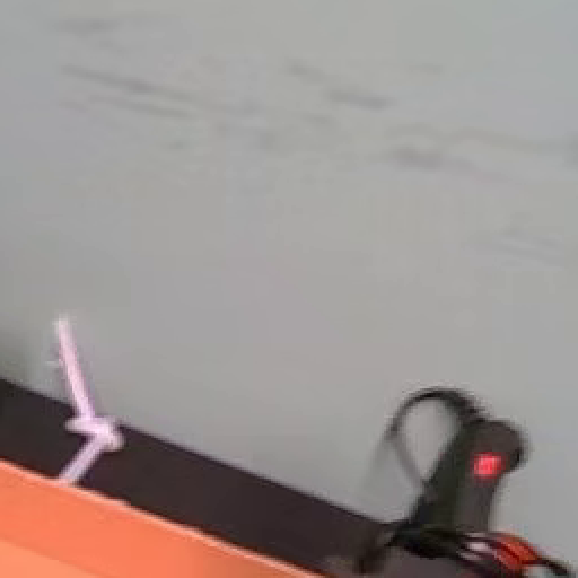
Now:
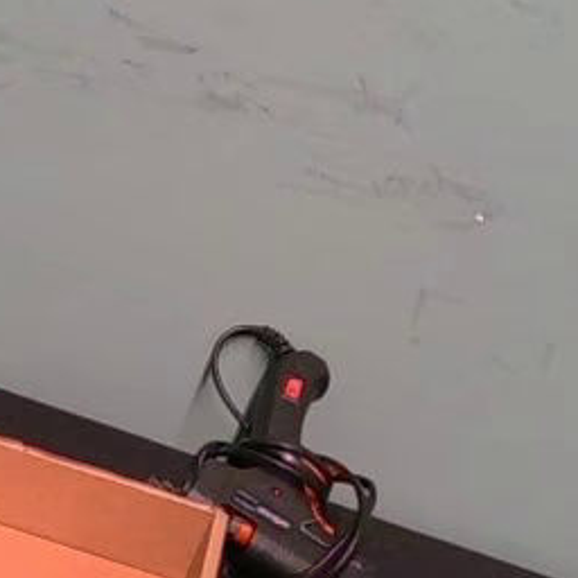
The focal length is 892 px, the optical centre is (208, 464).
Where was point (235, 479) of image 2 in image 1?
[420, 570]
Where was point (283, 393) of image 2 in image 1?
[473, 470]
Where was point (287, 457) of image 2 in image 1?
[476, 546]
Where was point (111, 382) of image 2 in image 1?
[288, 440]
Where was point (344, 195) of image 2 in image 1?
[552, 256]
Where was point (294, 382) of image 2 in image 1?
[486, 459]
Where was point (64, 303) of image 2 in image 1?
[241, 361]
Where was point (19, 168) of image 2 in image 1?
[198, 227]
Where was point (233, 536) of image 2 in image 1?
out of view
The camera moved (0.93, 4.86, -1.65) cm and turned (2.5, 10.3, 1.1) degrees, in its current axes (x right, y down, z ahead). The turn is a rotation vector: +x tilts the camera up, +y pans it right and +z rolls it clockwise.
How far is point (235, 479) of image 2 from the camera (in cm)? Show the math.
Same point in image 1: (420, 570)
Lens distortion: small
With the camera's turn undone = (420, 570) rotated by (-2.5, -10.3, -1.1) degrees = (259, 604)
Parallax in y = 604 - 479 = 125 px
Pixels from centre = 604 - 464 = 140 px
Depth = (focal length · move down - pixels from centre · move ahead) / parallax = (892 · 4.86 - 140 · (-1.65)) / 125 = (4335.12 - (-231)) / 125 = 4566.12 / 125 = 36.5 cm
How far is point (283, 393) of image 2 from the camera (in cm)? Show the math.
Same point in image 1: (473, 470)
Lens distortion: small
With the camera's turn undone = (473, 470) rotated by (-2.5, -10.3, -1.1) degrees = (306, 505)
Parallax in y = 505 - 393 = 112 px
Pixels from centre = 505 - 464 = 41 px
Depth = (focal length · move down - pixels from centre · move ahead) / parallax = (892 · 4.86 - 41 · (-1.65)) / 112 = (4335.12 - (-67.65)) / 112 = 4402.77 / 112 = 39.3 cm
